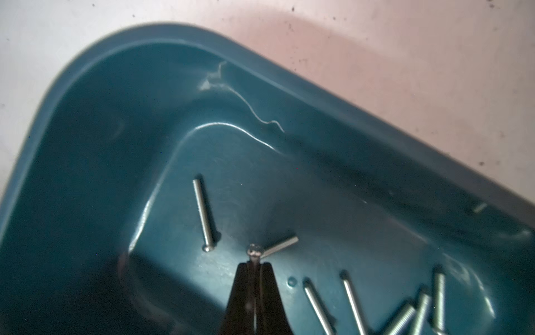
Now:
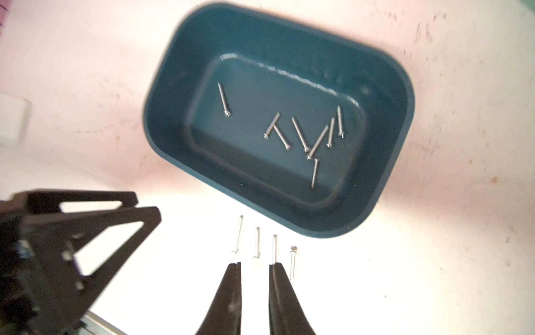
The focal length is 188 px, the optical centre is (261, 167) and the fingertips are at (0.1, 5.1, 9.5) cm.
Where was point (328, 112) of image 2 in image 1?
[414, 276]
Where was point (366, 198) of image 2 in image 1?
out of view
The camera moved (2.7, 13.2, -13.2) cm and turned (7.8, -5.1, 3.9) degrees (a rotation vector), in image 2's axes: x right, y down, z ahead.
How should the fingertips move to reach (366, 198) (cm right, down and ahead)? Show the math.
In image 1: out of view, so can't triangulate
Estimated depth ≈ 16.3 cm
Right of the camera ≈ 9.2 cm
Down from the camera ≈ 2.5 cm
Offset = (right, down, depth) - fingertips = (9.2, 2.5, 16.3) - (0.1, 5.1, 9.5) = (9.1, -2.6, 6.8) cm
Between the fingers? no
